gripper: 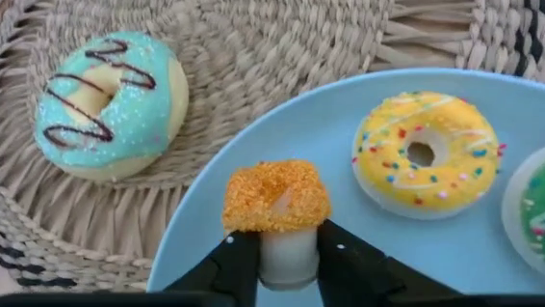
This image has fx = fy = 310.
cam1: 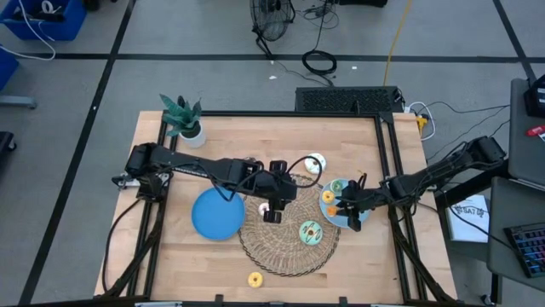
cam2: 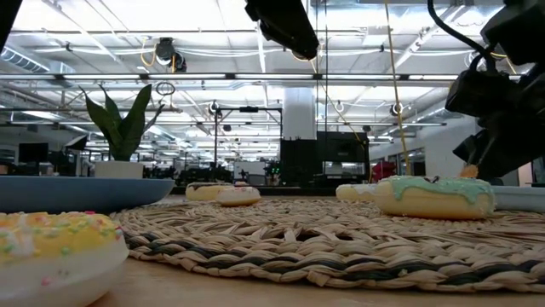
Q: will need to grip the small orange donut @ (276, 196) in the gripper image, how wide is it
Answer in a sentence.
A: The real-world width of the small orange donut @ (276, 196) in the gripper image is close to 3.4cm.
